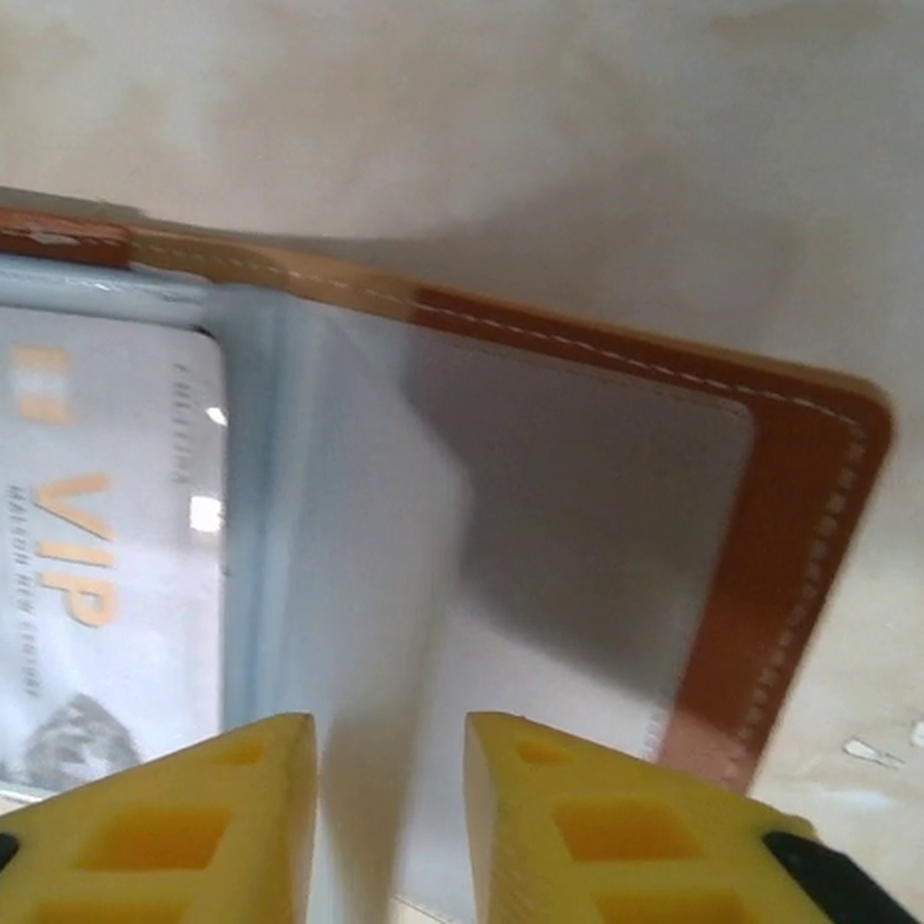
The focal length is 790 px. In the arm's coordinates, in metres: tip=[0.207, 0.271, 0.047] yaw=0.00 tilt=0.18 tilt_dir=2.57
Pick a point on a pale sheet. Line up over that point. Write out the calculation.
Pale sheet: at (347, 565)
Going straight down, the gripper lands at: (413, 641)
Error right in the image ~ -0.010 m
Error up in the image ~ 0.010 m
Image right, in the arm's axes = (cos(yaw), sin(yaw)) = (cos(0.00), sin(0.00)) = (1.000, 0.000)
Image up, in the arm's axes = (-sin(yaw), cos(yaw)) = (0.000, 1.000)
Move = error right * image right + error up * image up = -0.010 * (1.000, 0.000) + 0.010 * (0.000, 1.000) = (-0.010, 0.010) m
Goal = tip + move = (0.207, 0.271) + (-0.010, 0.010) = (0.197, 0.281) m
Distance to move = sqrt((-0.010)**2 + 0.010**2) = 0.014 m
Lined up to begin with (within 0.02 m)? 0.014 < 0.02, so yes
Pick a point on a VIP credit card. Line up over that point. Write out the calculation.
VIP credit card: at (45, 547)
Going straight down, the gripper lands at: (413, 641)
Error right in the image ~ -0.058 m
Error up in the image ~ 0.009 m
Image right, in the arm's axes = (cos(yaw), sin(yaw)) = (cos(0.00), sin(0.00)) = (1.000, 0.000)
Image up, in the arm's axes = (-sin(yaw), cos(yaw)) = (0.000, 1.000)
Move = error right * image right + error up * image up = -0.058 * (1.000, 0.000) + 0.009 * (0.000, 1.000) = (-0.058, 0.009) m
Goal = tip + move = (0.207, 0.271) + (-0.058, 0.009) = (0.149, 0.280) m
Distance to move = sqrt((-0.058)**2 + 0.009**2) = 0.059 m
Lined up to begin with (within 0.02 m)? 0.059 >= 0.02, so no
